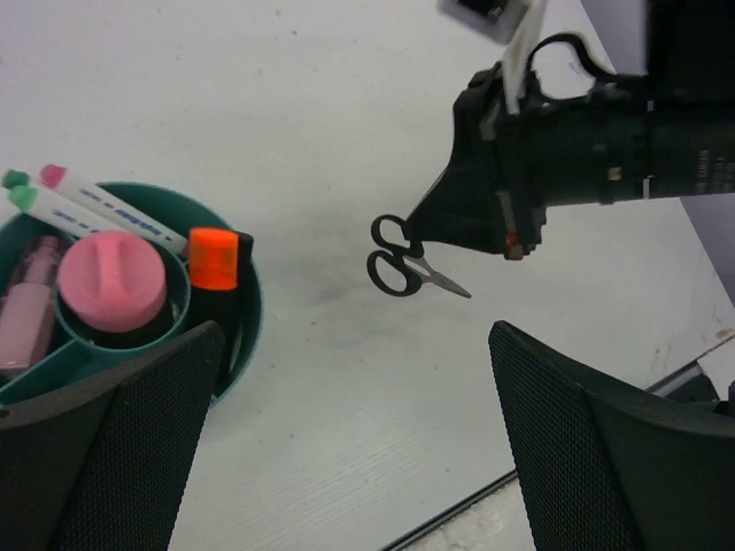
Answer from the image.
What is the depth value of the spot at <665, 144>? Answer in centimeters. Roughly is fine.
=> 21
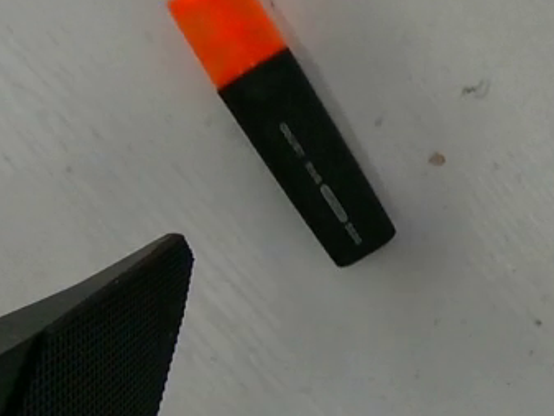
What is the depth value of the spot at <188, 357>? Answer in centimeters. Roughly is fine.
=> 24
